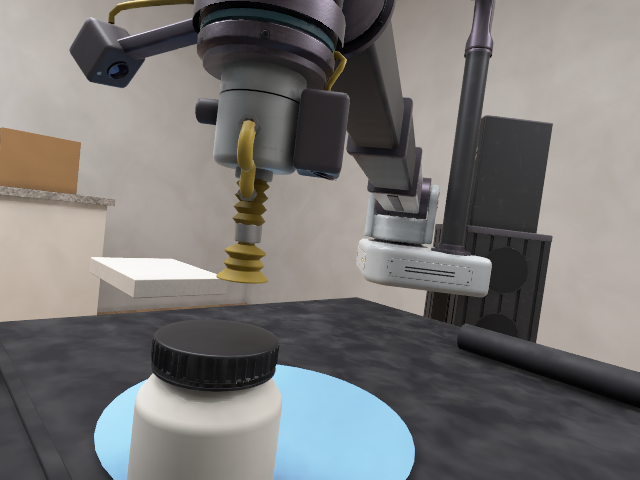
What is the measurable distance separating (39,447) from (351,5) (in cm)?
31.4

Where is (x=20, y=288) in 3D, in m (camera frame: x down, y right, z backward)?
(0.246, -1.521, -2.122)

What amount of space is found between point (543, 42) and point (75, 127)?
2.940m

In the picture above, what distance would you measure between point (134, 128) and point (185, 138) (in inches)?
15.97

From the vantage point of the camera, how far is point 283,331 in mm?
548

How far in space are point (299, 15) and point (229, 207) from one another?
3.695 m

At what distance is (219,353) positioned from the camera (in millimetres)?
180

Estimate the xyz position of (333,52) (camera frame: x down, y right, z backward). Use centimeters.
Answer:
(-8.7, 0.6, -19.4)

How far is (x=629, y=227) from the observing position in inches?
75.20

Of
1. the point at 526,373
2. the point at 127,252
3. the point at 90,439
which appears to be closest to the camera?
the point at 90,439

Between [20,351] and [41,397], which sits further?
[20,351]

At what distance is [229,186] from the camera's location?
3745 mm

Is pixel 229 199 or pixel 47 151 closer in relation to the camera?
pixel 47 151

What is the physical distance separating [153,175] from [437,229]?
8.660ft

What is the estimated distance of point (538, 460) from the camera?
11.79 inches

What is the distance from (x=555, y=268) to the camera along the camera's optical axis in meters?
2.119

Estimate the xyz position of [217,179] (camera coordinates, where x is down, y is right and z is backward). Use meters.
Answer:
(-0.529, -0.896, -3.653)

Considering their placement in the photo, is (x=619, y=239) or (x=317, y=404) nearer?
(x=317, y=404)

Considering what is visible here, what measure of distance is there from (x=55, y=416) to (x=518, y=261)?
0.973 metres

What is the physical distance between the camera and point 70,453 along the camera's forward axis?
0.796 feet

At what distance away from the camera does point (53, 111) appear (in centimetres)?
275.8

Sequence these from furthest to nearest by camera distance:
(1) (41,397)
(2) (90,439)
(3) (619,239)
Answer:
(3) (619,239) > (1) (41,397) > (2) (90,439)

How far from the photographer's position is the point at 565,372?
1.517 feet
